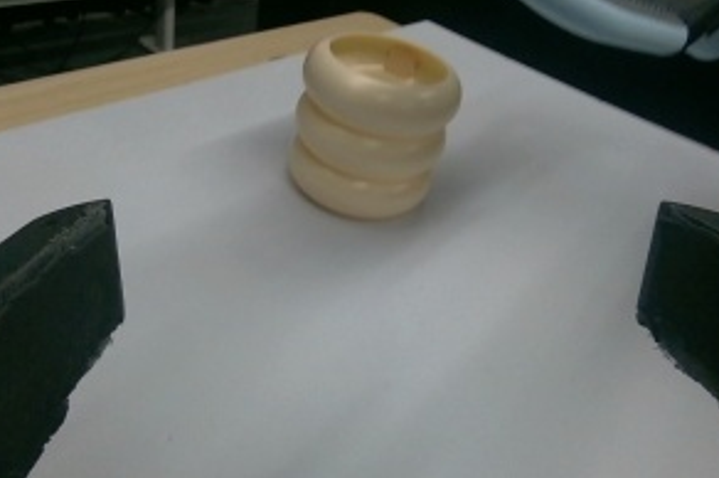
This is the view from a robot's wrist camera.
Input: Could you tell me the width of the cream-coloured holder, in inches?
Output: The span of the cream-coloured holder from edge to edge is 3.8 inches.
